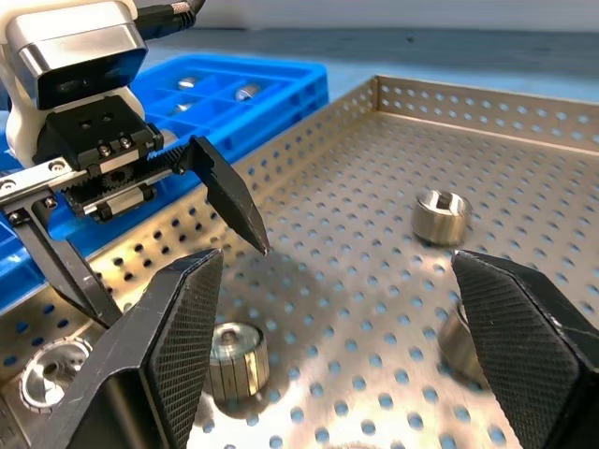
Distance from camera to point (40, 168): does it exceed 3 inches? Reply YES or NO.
YES

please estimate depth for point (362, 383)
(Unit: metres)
about 0.185 metres

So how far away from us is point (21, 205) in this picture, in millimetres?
about 148 millimetres

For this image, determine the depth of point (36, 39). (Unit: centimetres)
about 11.5 centimetres

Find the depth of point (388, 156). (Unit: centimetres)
about 33.6 centimetres

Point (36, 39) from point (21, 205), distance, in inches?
about 2.6 inches

